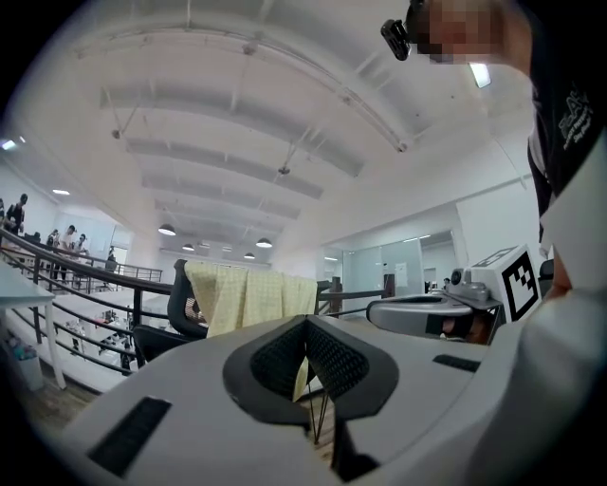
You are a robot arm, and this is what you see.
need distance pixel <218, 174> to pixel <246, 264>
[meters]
about 3.816 meters
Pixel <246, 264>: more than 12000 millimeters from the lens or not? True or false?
false
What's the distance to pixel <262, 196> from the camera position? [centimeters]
about 380.9 centimeters
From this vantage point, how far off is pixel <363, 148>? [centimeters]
about 230.2 centimeters
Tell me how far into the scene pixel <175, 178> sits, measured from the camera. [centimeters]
about 281.1 centimeters
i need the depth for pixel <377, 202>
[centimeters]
about 256.1 centimeters
